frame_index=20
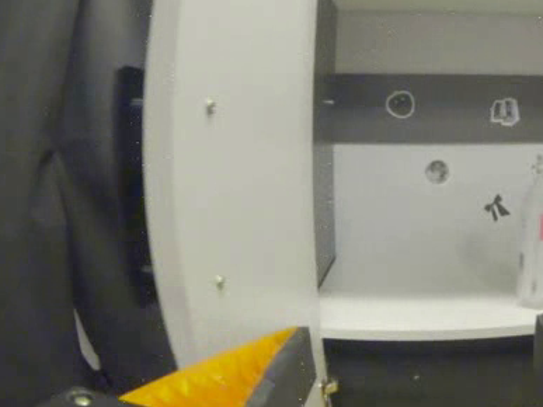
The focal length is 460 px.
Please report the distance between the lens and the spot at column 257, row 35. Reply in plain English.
Roughly 27.2 cm from the viewpoint.
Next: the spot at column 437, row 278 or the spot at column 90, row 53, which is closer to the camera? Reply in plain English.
The spot at column 437, row 278, by the look of it.
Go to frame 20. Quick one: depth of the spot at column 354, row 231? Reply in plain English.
Around 73.3 cm.
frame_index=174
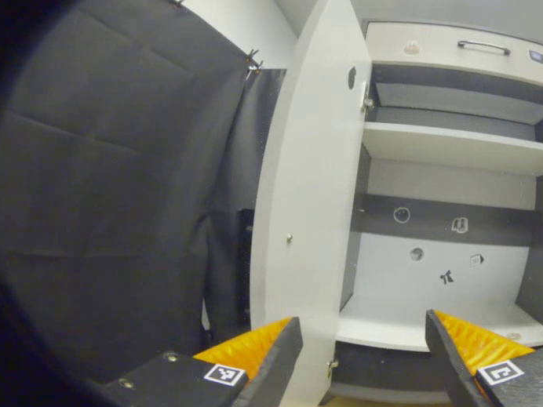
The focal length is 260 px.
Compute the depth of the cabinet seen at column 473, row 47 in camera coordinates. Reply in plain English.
About 29.5 cm from the camera.
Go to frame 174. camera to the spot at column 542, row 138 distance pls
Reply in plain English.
Roughly 35.2 cm from the viewpoint.
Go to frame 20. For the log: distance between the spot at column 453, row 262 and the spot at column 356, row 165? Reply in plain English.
About 23.7 cm, straight-line.
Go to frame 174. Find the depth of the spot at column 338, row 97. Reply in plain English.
About 28.2 cm from the camera.
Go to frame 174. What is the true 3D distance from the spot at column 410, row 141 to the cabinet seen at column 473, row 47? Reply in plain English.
About 29.6 cm.
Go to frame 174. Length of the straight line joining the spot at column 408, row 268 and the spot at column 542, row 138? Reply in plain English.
About 59.4 cm.
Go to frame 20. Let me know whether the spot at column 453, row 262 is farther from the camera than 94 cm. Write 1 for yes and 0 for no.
0
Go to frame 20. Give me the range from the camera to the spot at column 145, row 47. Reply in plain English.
That's 92.0 cm.
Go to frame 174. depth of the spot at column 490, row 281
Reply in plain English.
It's roughly 46.9 cm from the lens.
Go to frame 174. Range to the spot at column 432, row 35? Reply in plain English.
Somewhere near 34.2 cm.
